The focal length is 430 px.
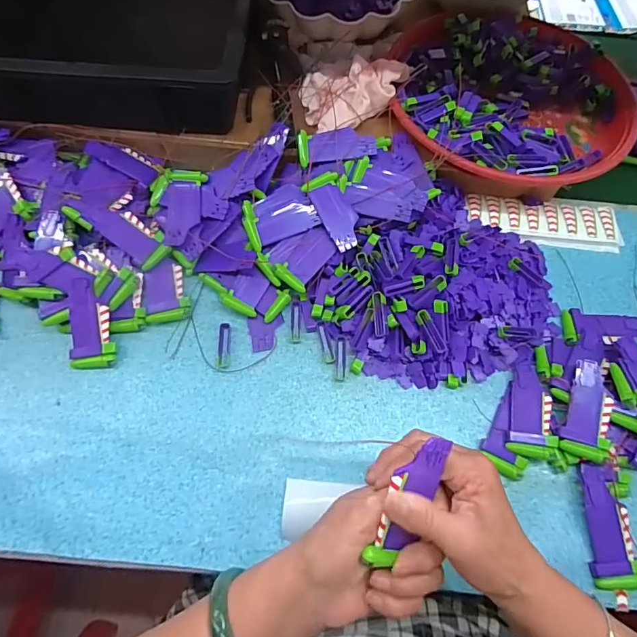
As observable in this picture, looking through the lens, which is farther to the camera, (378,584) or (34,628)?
(34,628)

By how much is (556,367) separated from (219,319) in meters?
0.36

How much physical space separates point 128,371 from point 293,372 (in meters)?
0.17

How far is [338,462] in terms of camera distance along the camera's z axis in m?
0.43

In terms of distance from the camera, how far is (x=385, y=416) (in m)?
0.44

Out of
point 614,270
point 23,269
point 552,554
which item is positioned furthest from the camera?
point 614,270

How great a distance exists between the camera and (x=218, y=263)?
0.48 m

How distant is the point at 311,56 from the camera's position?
545mm

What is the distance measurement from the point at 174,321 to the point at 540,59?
0.57 metres

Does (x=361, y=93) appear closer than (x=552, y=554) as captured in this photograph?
No

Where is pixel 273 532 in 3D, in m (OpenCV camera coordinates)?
(-0.037, 0.185, 0.410)

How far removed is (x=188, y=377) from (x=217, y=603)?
0.665 ft

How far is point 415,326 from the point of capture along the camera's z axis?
1.462 feet

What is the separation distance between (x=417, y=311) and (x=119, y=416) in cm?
31.3

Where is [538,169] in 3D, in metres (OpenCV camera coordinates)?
(0.249, -0.169, 0.451)

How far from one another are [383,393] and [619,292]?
31.5 cm

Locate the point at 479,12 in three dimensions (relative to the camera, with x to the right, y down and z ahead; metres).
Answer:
(0.230, -0.435, 0.547)

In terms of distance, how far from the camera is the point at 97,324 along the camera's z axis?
453 mm

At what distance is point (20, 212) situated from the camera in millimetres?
464

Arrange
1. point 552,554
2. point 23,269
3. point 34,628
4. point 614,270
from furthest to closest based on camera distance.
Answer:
point 34,628 → point 614,270 → point 23,269 → point 552,554

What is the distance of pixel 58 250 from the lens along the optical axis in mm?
451

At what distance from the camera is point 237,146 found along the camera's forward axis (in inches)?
19.75

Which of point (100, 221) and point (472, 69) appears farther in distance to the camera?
point (472, 69)
